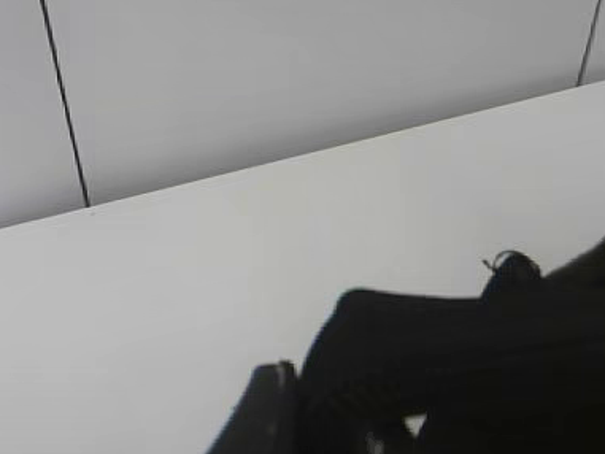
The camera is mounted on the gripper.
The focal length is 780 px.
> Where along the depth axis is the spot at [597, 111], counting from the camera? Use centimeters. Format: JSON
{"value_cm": 59.6}
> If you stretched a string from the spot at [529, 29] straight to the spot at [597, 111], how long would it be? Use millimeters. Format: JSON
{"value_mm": 82}
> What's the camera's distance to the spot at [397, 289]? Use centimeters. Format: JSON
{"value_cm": 44.6}
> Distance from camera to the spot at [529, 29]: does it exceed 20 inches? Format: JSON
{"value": true}
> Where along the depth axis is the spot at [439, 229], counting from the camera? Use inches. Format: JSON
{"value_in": 19.2}
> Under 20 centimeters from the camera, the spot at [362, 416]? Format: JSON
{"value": true}
